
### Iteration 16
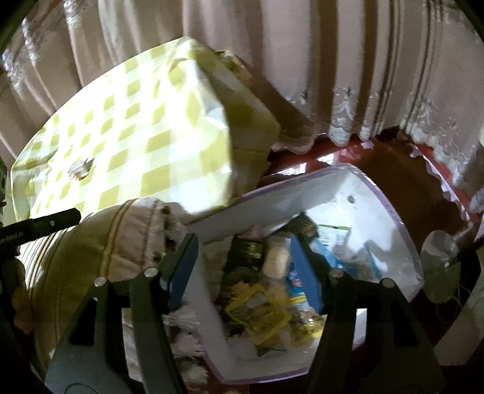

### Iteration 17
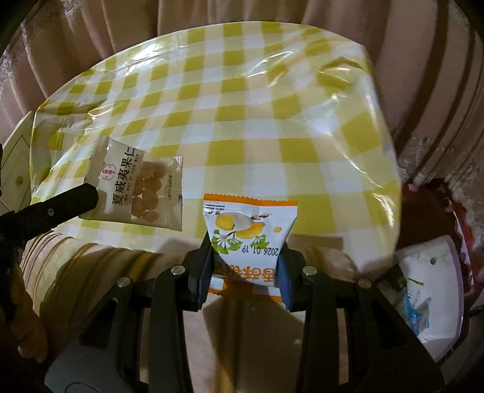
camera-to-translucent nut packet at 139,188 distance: 12 cm
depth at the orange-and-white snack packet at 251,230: 10 cm
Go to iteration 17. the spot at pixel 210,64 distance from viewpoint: 42 cm
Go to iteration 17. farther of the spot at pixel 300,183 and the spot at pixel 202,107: The spot at pixel 202,107
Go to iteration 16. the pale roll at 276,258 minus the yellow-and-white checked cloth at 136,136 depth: -10 cm
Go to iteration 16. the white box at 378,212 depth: 24 cm
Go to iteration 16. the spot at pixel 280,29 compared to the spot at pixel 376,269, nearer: The spot at pixel 376,269
